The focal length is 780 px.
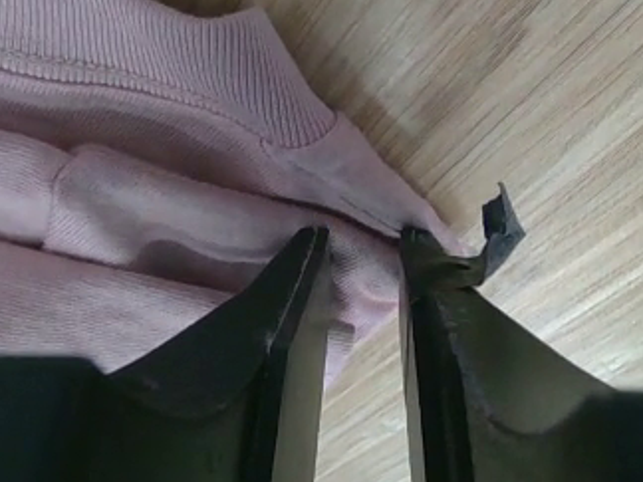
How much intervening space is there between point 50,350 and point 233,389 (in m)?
0.084

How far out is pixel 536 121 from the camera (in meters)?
0.131

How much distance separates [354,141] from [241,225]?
0.026m

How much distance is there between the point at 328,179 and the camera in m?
0.138

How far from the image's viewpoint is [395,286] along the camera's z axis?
0.156m

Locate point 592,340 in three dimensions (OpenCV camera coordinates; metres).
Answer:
(0.063, 0.023, 0.179)

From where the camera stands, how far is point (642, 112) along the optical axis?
0.126 m

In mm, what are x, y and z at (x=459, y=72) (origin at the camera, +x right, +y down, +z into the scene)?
(23, -28, 125)

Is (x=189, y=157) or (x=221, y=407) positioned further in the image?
(x=189, y=157)

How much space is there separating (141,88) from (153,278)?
0.130 ft

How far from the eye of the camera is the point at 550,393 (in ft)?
0.241

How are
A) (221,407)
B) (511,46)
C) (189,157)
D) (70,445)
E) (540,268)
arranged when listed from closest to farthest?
1. (70,445)
2. (221,407)
3. (511,46)
4. (189,157)
5. (540,268)

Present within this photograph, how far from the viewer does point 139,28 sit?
4.74 inches

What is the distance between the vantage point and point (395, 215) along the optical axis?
0.145 metres

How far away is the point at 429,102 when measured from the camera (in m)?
0.131

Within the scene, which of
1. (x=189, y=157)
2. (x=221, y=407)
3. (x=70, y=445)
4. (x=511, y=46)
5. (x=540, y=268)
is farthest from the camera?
(x=540, y=268)

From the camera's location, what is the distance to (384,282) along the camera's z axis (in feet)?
0.506

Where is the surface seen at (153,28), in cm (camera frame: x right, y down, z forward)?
(-2.6, -3.3, 12.0)

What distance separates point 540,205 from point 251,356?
0.080 m

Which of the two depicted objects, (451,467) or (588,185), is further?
(588,185)

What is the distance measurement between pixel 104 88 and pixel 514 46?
67 mm

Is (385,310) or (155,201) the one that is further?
(385,310)

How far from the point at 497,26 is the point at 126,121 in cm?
6.4
